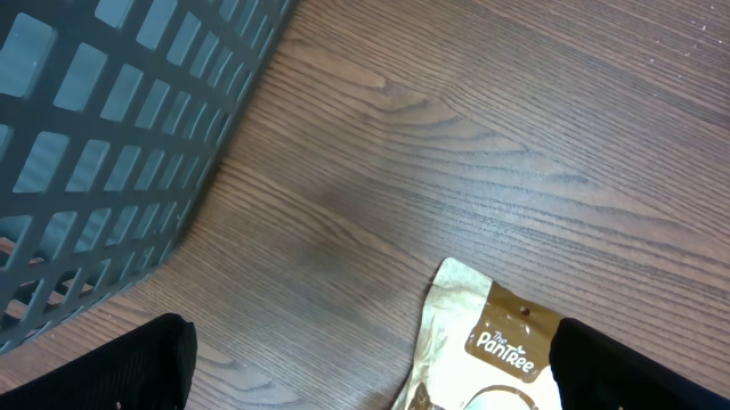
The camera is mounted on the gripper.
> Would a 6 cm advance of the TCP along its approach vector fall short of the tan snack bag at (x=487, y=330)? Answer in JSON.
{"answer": true}
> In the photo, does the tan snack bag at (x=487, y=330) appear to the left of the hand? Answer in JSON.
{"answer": false}
